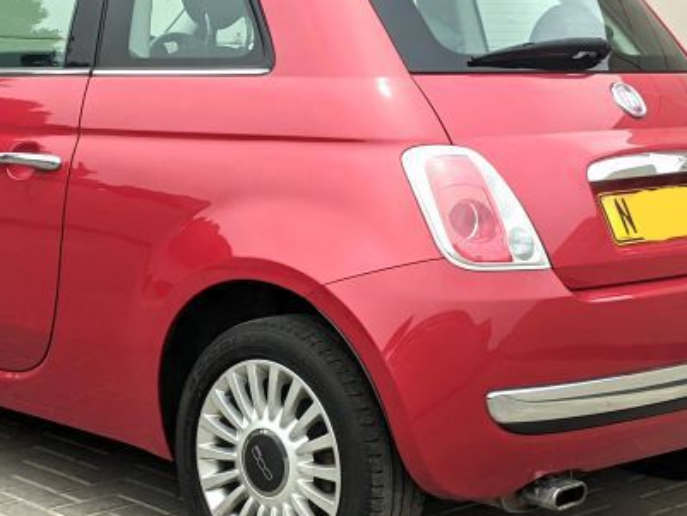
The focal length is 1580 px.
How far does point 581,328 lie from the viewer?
12.1 ft

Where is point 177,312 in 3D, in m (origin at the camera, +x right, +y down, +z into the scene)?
(-0.43, 0.14, 4.08)

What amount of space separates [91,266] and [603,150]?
142 centimetres

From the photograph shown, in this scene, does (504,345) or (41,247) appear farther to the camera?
(41,247)

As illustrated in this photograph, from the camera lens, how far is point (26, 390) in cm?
460

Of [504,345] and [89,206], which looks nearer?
[504,345]

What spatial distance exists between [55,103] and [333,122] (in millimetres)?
1042

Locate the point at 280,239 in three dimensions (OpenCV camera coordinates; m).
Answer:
(-0.15, -0.05, 3.81)

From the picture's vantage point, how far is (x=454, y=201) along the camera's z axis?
3651 mm

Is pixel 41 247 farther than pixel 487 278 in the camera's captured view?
Yes

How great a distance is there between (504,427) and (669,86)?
1.18 metres

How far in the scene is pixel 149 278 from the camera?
13.6ft

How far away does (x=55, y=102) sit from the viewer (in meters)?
4.48

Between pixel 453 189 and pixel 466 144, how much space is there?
0.43 ft

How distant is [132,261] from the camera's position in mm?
4185

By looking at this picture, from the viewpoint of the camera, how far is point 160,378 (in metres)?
4.20

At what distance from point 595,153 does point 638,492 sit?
4.97 ft

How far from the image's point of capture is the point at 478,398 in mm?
3598

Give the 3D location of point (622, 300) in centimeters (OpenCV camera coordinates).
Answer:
(66, 10, 376)

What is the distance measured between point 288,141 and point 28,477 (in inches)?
66.1

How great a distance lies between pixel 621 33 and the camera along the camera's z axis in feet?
14.2
